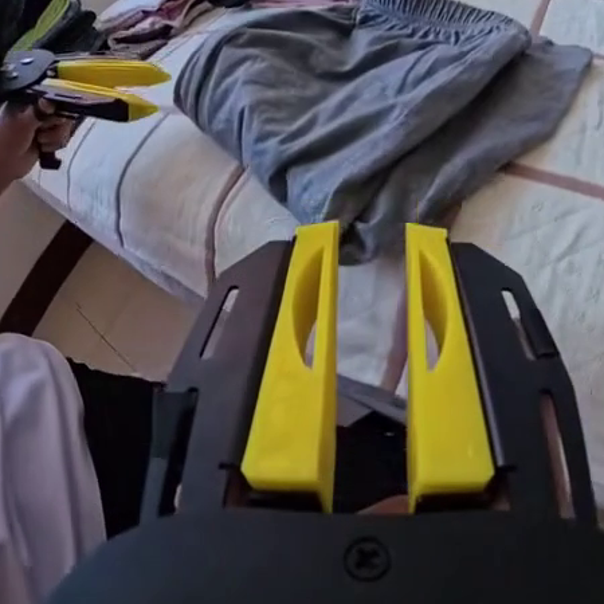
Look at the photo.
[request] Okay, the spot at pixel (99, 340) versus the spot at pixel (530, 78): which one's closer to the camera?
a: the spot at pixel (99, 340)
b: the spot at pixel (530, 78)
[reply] b
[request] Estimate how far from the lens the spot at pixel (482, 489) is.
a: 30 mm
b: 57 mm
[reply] b
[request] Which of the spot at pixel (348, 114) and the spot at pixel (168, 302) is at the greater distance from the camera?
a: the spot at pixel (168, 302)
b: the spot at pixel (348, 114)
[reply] a
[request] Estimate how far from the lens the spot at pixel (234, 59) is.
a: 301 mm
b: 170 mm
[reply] a
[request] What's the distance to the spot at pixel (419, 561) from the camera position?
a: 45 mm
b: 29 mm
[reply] a
